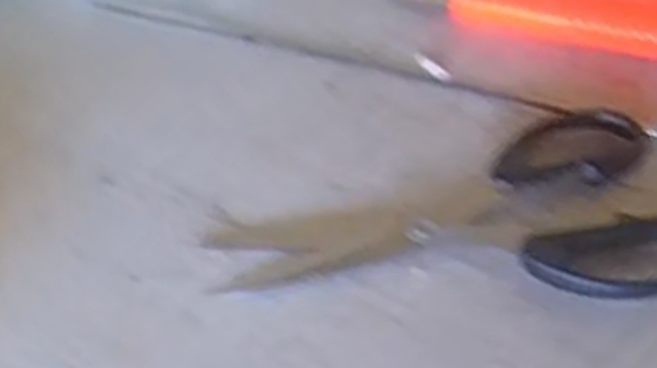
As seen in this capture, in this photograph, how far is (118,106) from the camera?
44.2 centimetres

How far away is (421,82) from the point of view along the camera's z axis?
0.448 m

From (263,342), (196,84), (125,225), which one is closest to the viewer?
(263,342)

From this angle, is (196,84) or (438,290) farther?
(196,84)

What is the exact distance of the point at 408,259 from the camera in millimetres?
387

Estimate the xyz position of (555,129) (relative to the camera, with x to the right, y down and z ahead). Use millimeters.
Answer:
(86, -21, 423)

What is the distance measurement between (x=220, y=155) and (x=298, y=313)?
8.1cm

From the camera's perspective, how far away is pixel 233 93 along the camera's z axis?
0.443 meters

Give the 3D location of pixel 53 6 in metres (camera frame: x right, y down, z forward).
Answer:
(-0.120, -0.078, 0.487)

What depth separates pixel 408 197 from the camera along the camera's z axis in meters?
0.405

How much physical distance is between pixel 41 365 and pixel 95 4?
189mm

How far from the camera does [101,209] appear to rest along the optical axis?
0.407m

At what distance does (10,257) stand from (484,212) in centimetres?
17.0

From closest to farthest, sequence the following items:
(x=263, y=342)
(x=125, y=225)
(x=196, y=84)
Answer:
(x=263, y=342), (x=125, y=225), (x=196, y=84)

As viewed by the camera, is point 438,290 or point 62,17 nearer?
point 438,290

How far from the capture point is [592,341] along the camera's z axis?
0.367 meters

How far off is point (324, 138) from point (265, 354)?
0.330ft

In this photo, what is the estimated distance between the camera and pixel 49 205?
15.98 inches

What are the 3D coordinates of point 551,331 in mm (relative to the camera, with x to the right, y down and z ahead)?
(75, 50, 369)

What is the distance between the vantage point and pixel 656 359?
1.194 ft

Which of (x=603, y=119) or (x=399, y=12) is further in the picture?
(x=399, y=12)

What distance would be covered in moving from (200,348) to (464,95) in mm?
154

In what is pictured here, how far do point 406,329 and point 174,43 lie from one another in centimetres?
17.2
